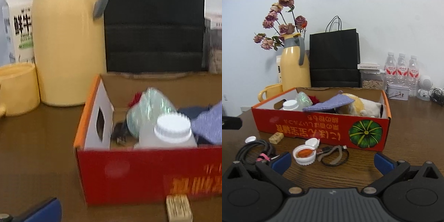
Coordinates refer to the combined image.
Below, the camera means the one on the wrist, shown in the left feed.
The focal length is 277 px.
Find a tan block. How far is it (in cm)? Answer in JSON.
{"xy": [179, 209], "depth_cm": 25.7}
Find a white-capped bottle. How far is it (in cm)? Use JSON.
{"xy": [170, 132], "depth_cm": 28.8}
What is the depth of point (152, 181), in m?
0.262
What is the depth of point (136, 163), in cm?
24.9
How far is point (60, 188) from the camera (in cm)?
30.3
